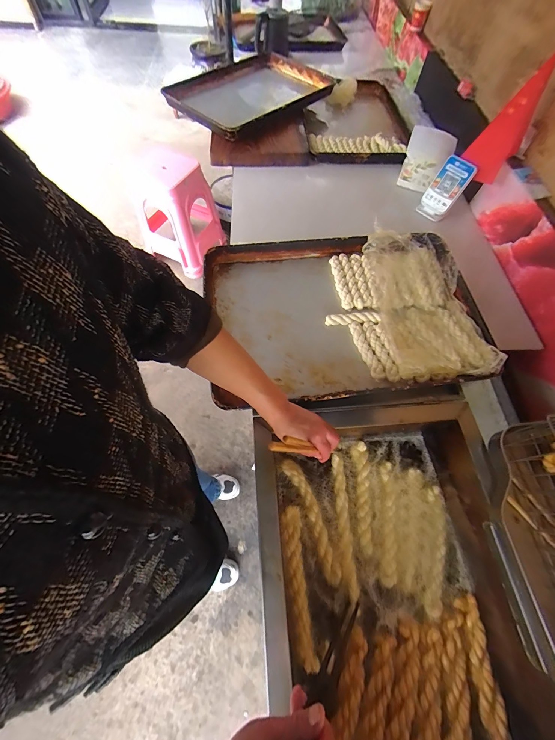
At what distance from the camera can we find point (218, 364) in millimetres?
418

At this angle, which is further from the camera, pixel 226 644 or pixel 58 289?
pixel 226 644

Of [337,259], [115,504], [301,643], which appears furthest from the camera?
[337,259]

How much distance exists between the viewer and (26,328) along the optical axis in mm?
156

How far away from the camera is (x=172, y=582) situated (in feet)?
1.227

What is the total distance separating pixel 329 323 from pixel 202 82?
1241 mm

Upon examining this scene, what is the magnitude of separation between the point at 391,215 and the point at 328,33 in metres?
1.357

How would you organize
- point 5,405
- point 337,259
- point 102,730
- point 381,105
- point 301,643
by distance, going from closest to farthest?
point 5,405 < point 301,643 < point 337,259 < point 102,730 < point 381,105

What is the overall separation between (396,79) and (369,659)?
2110mm

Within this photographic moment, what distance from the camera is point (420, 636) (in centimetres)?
53.1

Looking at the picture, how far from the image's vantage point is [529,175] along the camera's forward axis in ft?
2.576

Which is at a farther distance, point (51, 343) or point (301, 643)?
point (301, 643)

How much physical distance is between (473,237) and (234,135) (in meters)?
0.866

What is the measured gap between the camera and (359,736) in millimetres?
487

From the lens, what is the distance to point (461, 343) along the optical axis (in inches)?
25.25

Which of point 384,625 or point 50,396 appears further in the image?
point 384,625

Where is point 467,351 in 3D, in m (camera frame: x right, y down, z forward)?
(0.413, -0.041, 0.634)

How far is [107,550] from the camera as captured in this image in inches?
7.24

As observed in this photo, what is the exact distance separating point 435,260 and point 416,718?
898 mm

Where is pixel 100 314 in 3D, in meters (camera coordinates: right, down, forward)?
(-0.123, -0.038, 0.203)

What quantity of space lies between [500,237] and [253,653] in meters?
1.626

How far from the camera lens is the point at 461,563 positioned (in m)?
0.595

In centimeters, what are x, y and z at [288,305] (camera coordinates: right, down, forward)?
(2.6, -15.6, 70.9)
